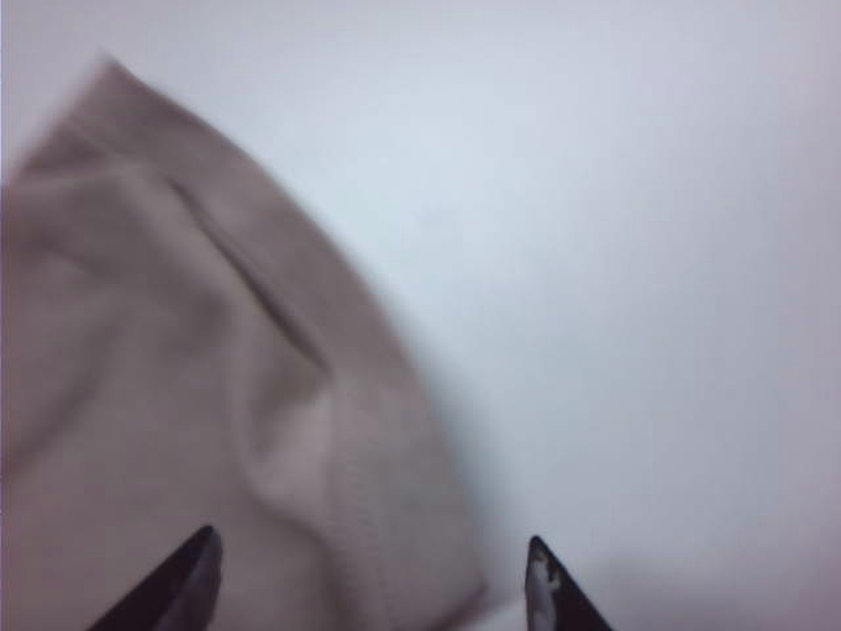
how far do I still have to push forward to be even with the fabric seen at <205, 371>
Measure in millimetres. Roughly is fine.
The fabric seen at <205, 371>: 74 millimetres.
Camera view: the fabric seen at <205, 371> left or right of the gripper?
The fabric seen at <205, 371>? left.
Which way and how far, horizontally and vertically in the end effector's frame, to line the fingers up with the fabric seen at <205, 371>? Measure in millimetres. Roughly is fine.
You'd move 56 millimetres to the left and 22 millimetres down.
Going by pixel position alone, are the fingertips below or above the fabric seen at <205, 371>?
The fingertips appear below the fabric seen at <205, 371> in the picture.
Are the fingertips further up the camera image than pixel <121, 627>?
Yes.
